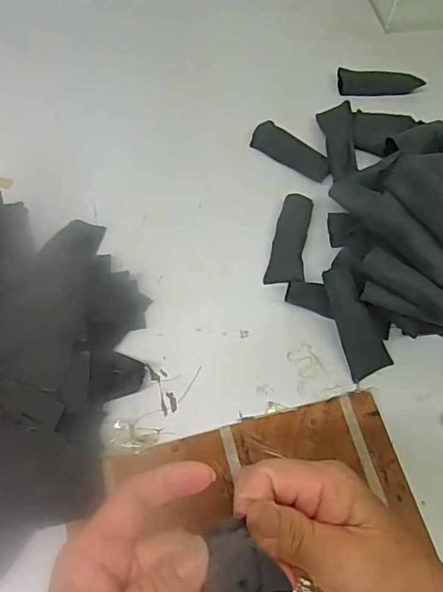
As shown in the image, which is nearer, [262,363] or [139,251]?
[262,363]

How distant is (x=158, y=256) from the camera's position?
49.5cm

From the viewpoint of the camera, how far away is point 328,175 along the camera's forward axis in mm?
540

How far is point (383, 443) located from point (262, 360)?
0.413 feet

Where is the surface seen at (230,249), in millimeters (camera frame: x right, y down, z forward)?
(10, -50, 499)

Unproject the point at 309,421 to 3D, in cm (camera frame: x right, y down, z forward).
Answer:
(7.7, 10.8, 40.7)

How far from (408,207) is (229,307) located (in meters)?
0.19

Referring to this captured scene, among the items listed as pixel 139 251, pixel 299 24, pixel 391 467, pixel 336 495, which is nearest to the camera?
pixel 336 495

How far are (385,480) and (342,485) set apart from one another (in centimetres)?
19.5

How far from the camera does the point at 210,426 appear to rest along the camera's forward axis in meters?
0.41

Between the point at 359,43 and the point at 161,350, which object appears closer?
the point at 161,350

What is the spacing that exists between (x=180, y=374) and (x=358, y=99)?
0.43m

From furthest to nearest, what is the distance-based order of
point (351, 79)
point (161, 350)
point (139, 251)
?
point (351, 79)
point (139, 251)
point (161, 350)

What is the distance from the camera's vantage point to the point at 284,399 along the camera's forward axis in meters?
0.43

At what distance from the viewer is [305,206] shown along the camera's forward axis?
0.50m

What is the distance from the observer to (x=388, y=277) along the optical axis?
15.94 inches

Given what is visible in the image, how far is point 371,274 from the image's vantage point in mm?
411

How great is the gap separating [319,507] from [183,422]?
0.21 metres

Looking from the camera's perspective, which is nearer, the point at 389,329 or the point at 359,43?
the point at 389,329

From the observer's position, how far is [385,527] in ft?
0.70

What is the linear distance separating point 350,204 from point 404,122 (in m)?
0.19

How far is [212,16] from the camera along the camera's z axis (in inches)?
26.69

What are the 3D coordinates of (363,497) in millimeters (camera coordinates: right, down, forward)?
(66, 94, 219)
